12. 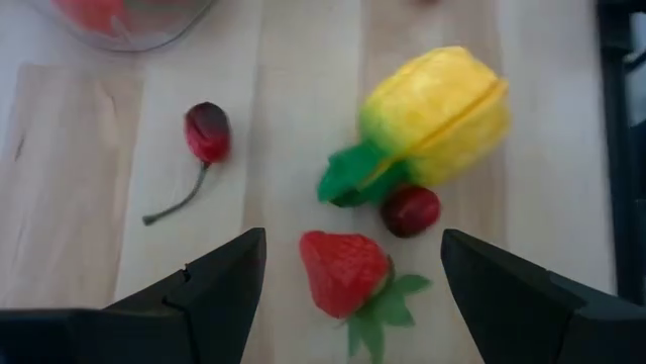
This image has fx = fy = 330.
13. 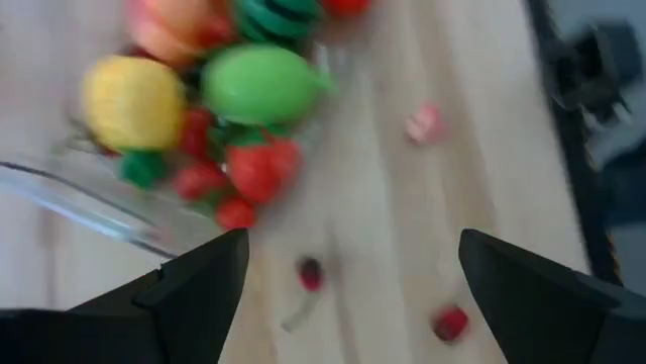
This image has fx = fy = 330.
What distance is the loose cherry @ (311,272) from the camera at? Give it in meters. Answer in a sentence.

The loose cherry @ (311,272) sits about 0.213 meters away.

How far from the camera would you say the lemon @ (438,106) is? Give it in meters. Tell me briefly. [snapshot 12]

Estimated at 0.110 meters.

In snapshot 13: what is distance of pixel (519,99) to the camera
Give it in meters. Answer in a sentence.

It's 0.257 meters away.

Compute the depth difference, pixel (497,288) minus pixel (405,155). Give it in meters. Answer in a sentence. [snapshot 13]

I'd say -0.158 meters.

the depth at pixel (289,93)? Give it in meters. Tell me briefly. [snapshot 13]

About 0.204 meters.

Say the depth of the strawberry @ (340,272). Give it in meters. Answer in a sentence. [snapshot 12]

It's about 0.113 meters away.

